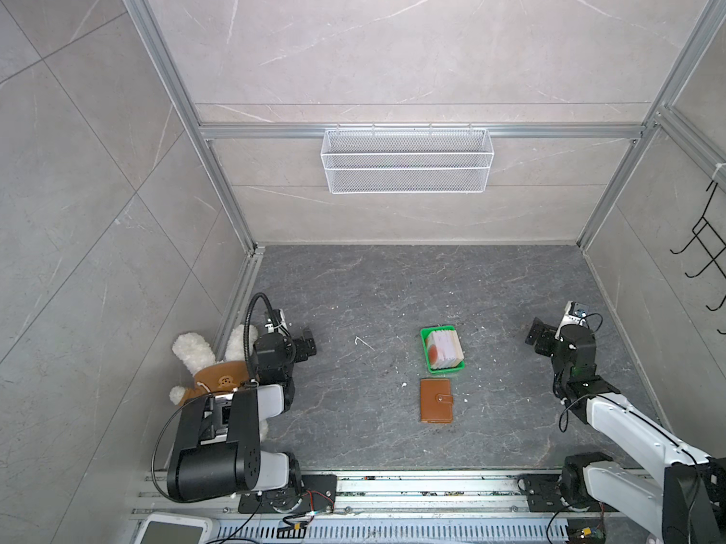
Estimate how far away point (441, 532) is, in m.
0.711
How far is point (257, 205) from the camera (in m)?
1.140
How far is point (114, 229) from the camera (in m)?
0.680
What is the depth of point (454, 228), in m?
1.224
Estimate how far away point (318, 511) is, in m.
0.718
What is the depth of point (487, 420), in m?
0.854
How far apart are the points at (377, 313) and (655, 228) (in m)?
0.803
